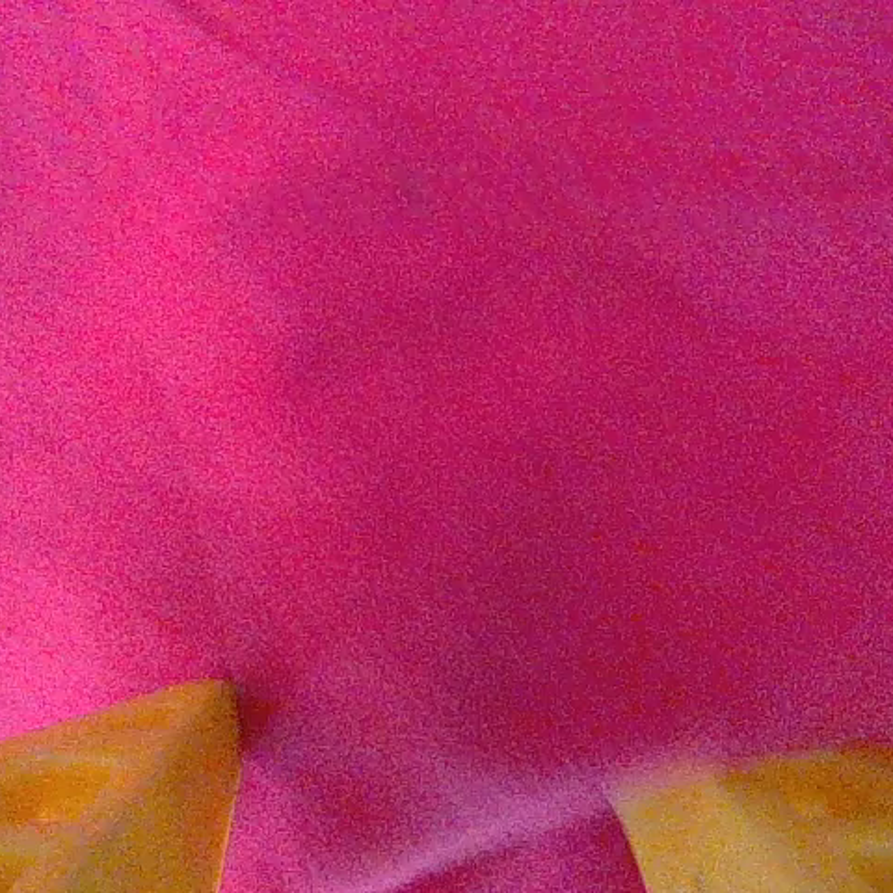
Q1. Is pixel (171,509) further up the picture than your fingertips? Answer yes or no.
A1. yes

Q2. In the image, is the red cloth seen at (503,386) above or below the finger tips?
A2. above

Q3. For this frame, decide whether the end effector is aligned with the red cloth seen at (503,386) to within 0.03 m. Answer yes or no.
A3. no

